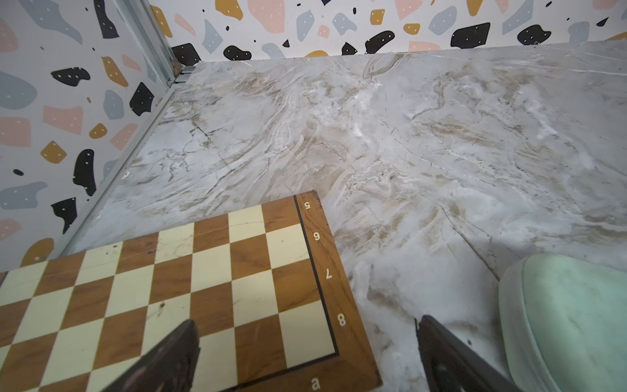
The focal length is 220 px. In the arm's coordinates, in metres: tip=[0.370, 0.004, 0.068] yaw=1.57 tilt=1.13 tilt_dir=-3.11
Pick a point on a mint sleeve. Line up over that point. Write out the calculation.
Mint sleeve: at (570, 322)
Spot straight below the gripper: (312, 339)
Error right in the image ≈ 0.126 m
Error up in the image ≈ 0.004 m
Image right, in the arm's axes = (cos(yaw), sin(yaw)) = (cos(1.57), sin(1.57)) = (0.001, 1.000)
Image up, in the arm's axes = (-sin(yaw), cos(yaw)) = (-1.000, 0.001)
Move = error right × image right + error up × image up = 0.126 × (0.001, 1.000) + 0.004 × (-1.000, 0.001) = (-0.004, 0.126) m
New position = tip + move = (0.370, 0.004) + (-0.004, 0.126) = (0.366, 0.130) m
Distance to move = √((-0.004)² + 0.126²) = 0.126 m
Lined up before the move (within 0.02 m)? 0.126 ≥ 0.02, so no
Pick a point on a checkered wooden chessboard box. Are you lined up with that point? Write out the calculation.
Checkered wooden chessboard box: at (169, 288)
Spot straight below the gripper: (312, 339)
Error right in the image ≈ -0.091 m
Error up in the image ≈ 0.027 m
Image right, in the arm's axes = (cos(yaw), sin(yaw)) = (cos(1.57), sin(1.57)) = (0.001, 1.000)
Image up, in the arm's axes = (-sin(yaw), cos(yaw)) = (-1.000, 0.001)
Move = error right × image right + error up × image up = -0.091 × (0.001, 1.000) + 0.027 × (-1.000, 0.001) = (-0.027, -0.091) m
New position = tip + move = (0.370, 0.004) + (-0.027, -0.091) = (0.343, -0.087) m
Distance to move = √((-0.027)² + (-0.091)²) = 0.095 m
Lined up (within 0.02 m)? 0.095 ≥ 0.02, so no
